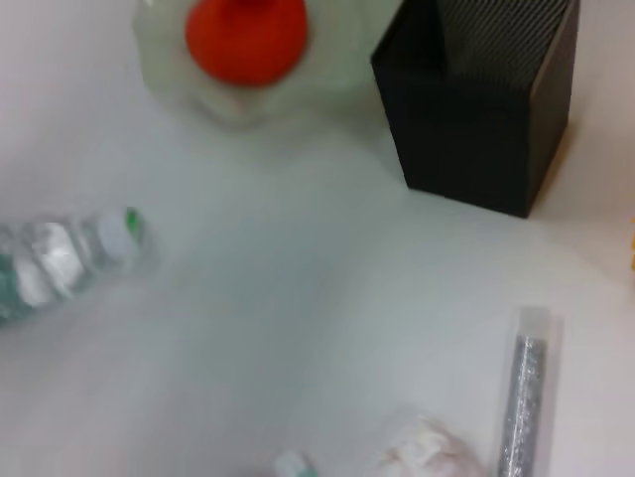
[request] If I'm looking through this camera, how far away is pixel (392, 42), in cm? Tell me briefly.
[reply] The distance from the camera to pixel (392, 42) is 28.2 centimeters.
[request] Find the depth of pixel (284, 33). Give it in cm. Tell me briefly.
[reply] Pixel (284, 33) is at a depth of 41.4 centimeters.
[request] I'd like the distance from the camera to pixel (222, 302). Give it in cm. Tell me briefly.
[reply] The picture puts pixel (222, 302) at a depth of 37.1 centimeters.
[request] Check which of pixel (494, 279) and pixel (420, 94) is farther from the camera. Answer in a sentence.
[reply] Of pixel (494, 279) and pixel (420, 94), the one farther from the camera is pixel (494, 279).
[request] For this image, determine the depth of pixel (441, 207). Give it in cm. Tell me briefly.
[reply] The distance from the camera to pixel (441, 207) is 35.8 centimeters.
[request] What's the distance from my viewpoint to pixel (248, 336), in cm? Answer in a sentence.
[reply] The distance between the camera and pixel (248, 336) comes out to 35.4 centimeters.
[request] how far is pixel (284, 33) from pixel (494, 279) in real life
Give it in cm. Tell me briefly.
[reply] Straight-line distance, pixel (494, 279) to pixel (284, 33): 22.0 centimeters.
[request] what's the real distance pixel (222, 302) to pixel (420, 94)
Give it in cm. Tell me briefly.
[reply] Straight-line distance, pixel (222, 302) to pixel (420, 94): 17.8 centimeters.
